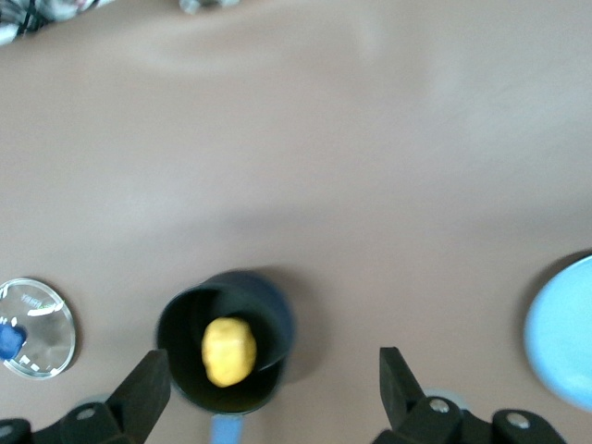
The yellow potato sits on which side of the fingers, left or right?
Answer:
left
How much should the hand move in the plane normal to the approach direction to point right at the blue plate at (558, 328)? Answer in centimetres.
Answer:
32.3 cm right / 9.5 cm down
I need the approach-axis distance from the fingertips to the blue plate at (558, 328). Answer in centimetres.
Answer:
24.6 cm
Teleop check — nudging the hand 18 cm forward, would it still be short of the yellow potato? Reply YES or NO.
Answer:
YES
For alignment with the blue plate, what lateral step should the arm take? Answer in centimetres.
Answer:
32.3 cm right
